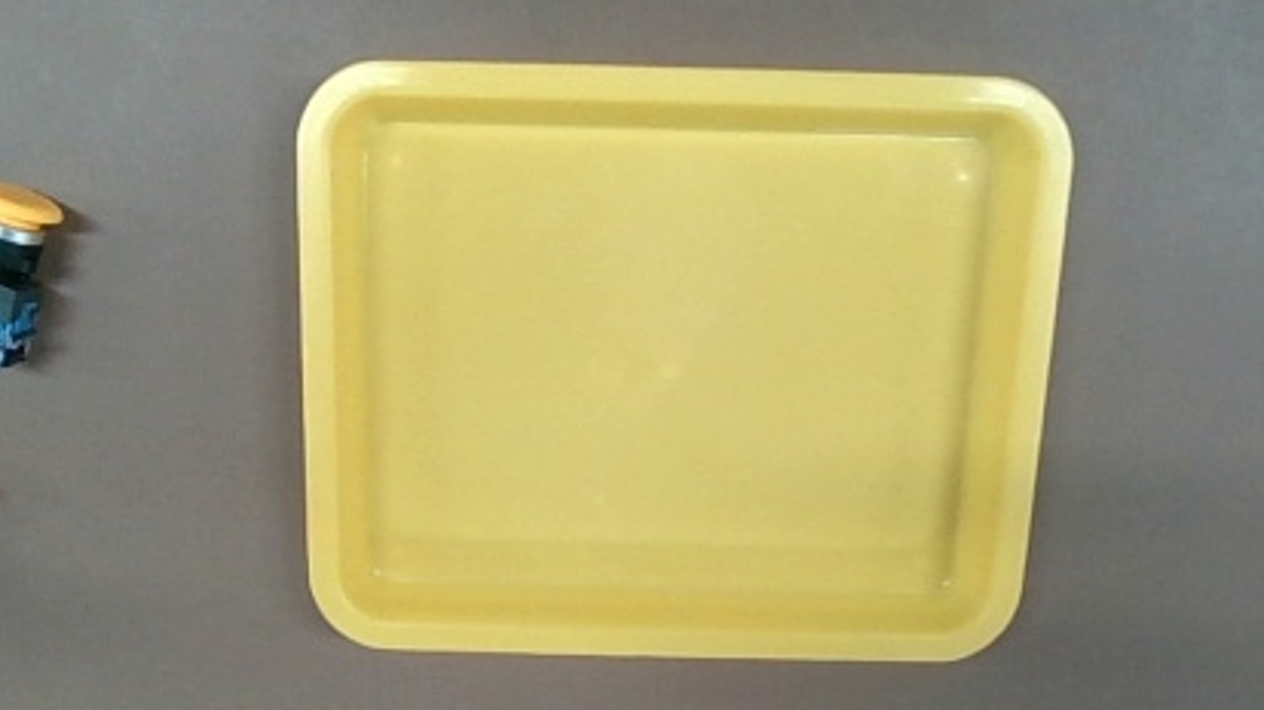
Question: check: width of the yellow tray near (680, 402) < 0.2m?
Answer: No

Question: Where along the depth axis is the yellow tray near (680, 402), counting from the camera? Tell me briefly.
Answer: From the viewpoint of this photo, the yellow tray near (680, 402) is 55.9cm away.

